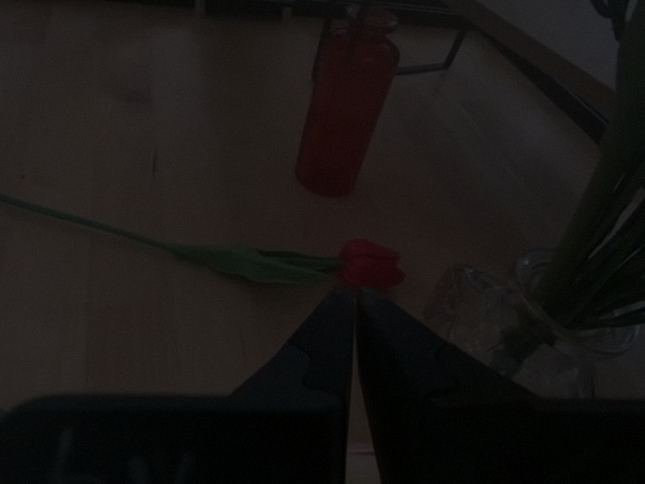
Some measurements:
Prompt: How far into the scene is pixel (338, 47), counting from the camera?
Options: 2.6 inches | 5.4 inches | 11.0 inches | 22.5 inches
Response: 11.0 inches

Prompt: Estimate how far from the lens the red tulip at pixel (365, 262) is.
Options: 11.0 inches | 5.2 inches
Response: 11.0 inches

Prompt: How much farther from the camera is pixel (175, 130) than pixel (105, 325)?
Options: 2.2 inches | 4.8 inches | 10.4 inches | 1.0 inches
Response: 4.8 inches

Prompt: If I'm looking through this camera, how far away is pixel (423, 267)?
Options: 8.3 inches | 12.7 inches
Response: 12.7 inches

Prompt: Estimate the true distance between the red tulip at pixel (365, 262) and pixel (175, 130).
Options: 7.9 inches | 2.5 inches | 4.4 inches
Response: 7.9 inches

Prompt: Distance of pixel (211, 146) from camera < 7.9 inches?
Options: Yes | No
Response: No

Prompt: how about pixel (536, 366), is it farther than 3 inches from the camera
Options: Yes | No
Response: Yes

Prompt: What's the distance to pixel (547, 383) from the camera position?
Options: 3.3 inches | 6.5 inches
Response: 6.5 inches

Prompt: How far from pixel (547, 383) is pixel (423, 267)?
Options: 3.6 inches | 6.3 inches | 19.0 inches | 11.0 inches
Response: 6.3 inches

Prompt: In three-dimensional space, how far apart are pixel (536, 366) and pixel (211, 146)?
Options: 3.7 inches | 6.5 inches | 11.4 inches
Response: 11.4 inches

